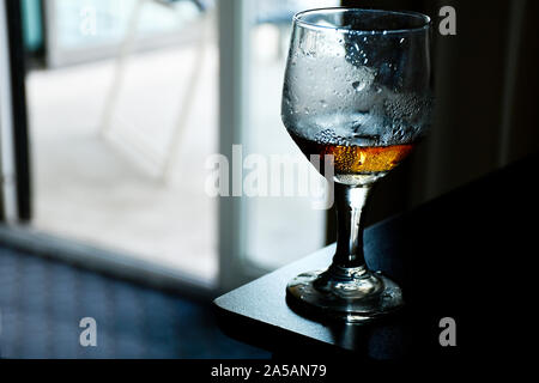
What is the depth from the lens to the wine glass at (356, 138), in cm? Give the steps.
Edges: (356, 7), (356, 321)
Real span across the view ≈ 16.6 cm
Span in the image = 321 − 7 = 314 px
Focal length ≈ 1270 px
Depth = focal length × real span / span in the image = 1270 × 16.6 / 314 = 67.1 cm
